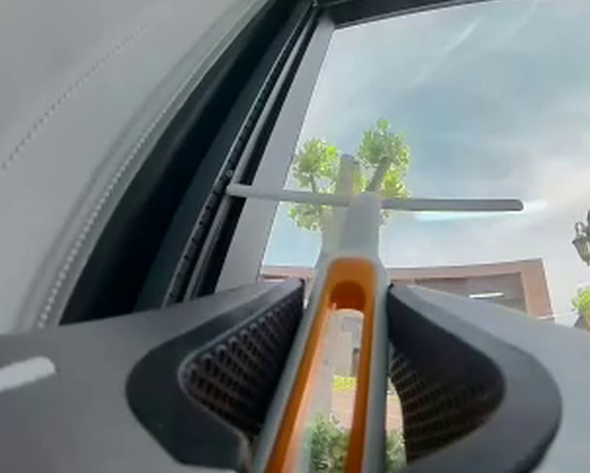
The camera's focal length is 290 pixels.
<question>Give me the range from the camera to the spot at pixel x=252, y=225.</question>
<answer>277 mm.</answer>
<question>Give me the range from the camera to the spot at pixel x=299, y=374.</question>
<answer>94 mm.</answer>
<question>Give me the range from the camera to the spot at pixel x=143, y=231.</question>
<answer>232 mm.</answer>
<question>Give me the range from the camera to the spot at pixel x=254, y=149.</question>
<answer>285 mm.</answer>
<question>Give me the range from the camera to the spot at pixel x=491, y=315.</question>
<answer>71 mm.</answer>
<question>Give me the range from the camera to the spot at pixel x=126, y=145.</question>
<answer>238 mm.</answer>
